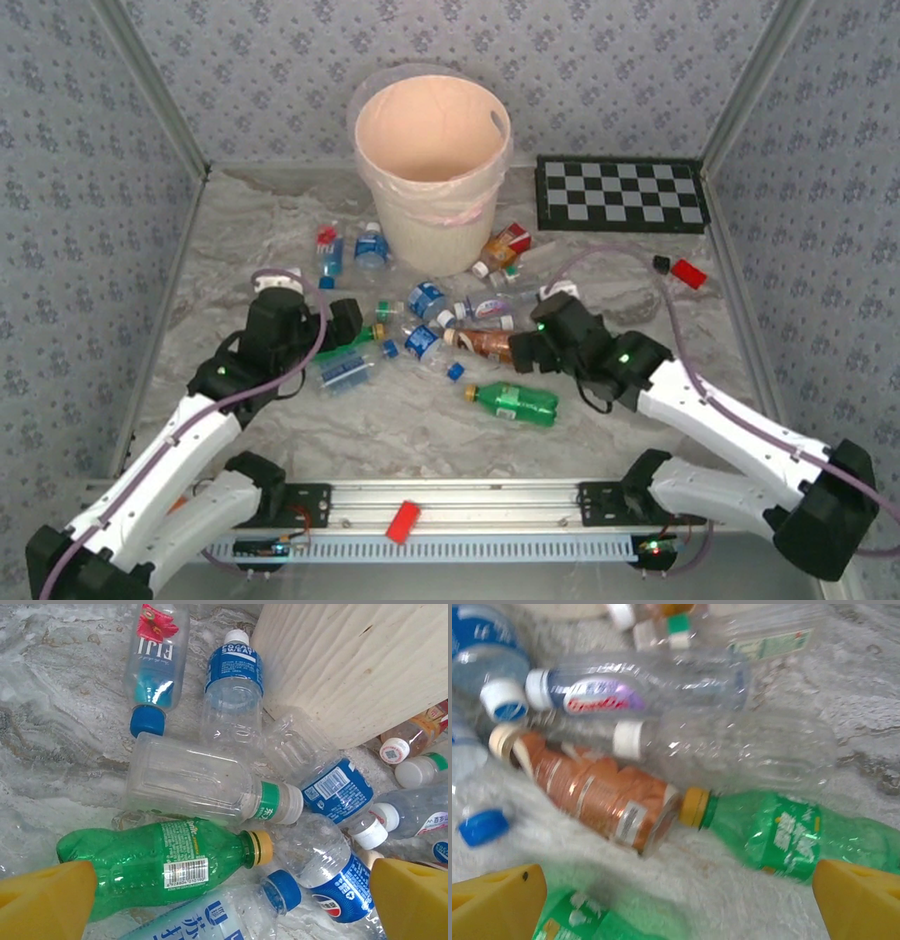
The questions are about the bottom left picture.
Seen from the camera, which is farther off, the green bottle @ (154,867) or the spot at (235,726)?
The spot at (235,726).
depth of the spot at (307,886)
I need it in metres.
0.241 metres.
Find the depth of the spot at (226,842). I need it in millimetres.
215 millimetres.
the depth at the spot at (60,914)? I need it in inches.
3.0 inches.
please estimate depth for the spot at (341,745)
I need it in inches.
13.7 inches.
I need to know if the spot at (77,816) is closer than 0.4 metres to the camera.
Yes.
